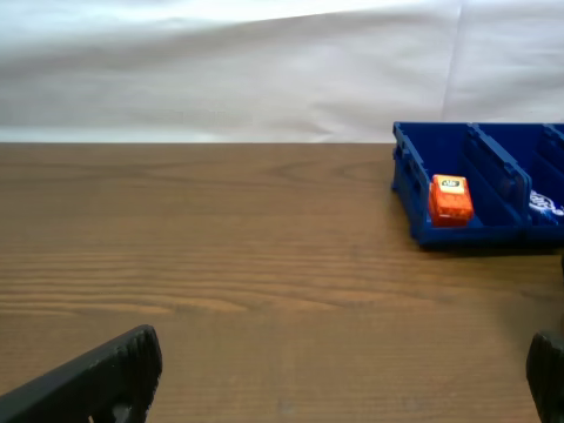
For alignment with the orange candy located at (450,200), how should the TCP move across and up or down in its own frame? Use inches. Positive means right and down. (3.8, 3.4)
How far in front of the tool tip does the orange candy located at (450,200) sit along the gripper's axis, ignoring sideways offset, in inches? 11.2
